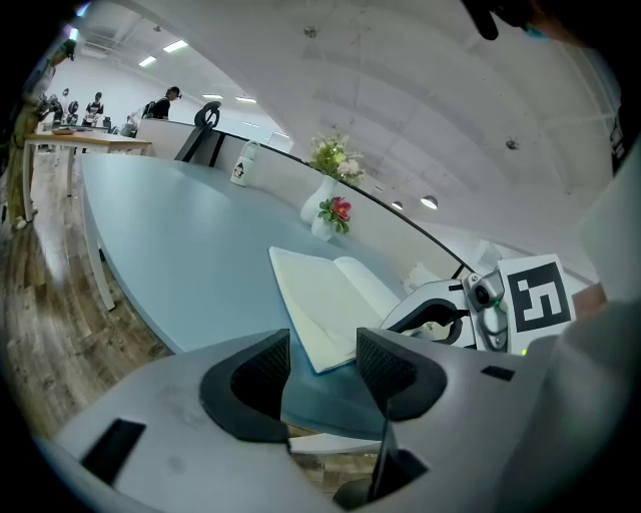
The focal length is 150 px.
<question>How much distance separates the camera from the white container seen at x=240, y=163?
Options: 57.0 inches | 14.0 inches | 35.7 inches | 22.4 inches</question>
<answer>22.4 inches</answer>
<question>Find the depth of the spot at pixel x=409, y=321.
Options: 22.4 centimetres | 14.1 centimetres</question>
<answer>14.1 centimetres</answer>
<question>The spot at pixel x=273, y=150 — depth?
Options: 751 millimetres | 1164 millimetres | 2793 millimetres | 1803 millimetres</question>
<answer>751 millimetres</answer>
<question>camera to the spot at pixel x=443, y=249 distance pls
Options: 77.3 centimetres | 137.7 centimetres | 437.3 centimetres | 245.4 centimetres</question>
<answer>77.3 centimetres</answer>
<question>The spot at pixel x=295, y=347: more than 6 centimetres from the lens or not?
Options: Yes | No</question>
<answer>Yes</answer>
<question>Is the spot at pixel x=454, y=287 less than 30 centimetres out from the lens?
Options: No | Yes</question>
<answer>Yes</answer>
